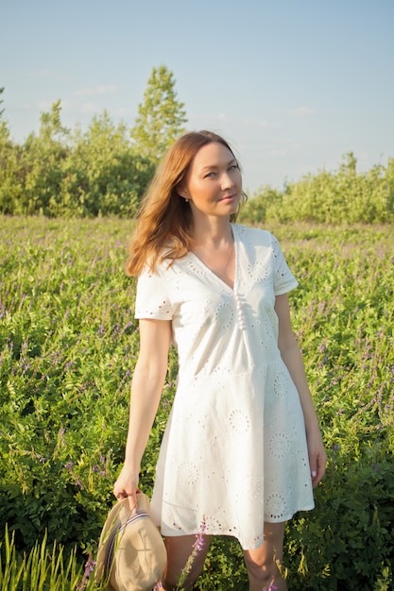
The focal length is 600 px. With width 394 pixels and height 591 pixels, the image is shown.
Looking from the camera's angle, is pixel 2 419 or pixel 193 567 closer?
pixel 193 567

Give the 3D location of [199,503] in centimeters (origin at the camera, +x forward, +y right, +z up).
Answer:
(230, 1, -80)

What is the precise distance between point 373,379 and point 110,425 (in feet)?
6.62

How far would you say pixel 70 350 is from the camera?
4.90 meters

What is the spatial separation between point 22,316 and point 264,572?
3761 mm

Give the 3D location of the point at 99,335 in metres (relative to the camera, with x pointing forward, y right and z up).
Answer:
(5.31, -0.86, -0.35)

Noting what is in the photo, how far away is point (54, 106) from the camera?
3073 centimetres

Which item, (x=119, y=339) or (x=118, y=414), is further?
(x=119, y=339)

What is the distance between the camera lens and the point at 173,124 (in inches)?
1252

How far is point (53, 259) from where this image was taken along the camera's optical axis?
7492mm

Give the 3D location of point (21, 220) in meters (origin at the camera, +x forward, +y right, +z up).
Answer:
(13.23, -3.86, 1.65)

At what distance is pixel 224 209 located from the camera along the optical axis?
237 cm

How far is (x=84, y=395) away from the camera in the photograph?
4.25 meters

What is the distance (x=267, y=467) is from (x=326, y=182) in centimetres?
2060

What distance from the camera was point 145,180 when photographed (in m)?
22.1

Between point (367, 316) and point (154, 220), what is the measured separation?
393 cm

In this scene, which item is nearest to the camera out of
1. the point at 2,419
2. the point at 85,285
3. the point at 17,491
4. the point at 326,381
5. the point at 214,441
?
the point at 214,441

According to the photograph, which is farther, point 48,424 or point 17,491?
point 48,424

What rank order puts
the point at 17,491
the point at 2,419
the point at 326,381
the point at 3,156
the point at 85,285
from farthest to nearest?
the point at 3,156 > the point at 85,285 > the point at 326,381 > the point at 2,419 > the point at 17,491

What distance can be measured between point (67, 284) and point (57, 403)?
2804mm

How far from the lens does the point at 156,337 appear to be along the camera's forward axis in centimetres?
236

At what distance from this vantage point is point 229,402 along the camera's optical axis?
2.26 metres

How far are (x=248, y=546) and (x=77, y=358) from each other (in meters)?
2.92
